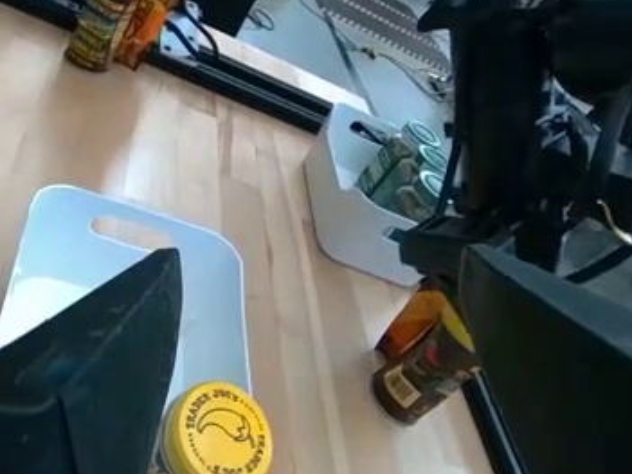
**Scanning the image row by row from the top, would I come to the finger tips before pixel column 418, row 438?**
Yes.

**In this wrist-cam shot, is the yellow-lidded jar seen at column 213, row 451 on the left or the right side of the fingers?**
For the yellow-lidded jar seen at column 213, row 451, it's left.

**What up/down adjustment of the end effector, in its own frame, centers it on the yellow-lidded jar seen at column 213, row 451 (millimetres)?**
Looks like 136 millimetres down.

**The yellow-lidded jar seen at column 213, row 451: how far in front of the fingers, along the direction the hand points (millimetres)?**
92 millimetres or so.

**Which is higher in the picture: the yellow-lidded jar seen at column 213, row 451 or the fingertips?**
The fingertips are higher in the picture.

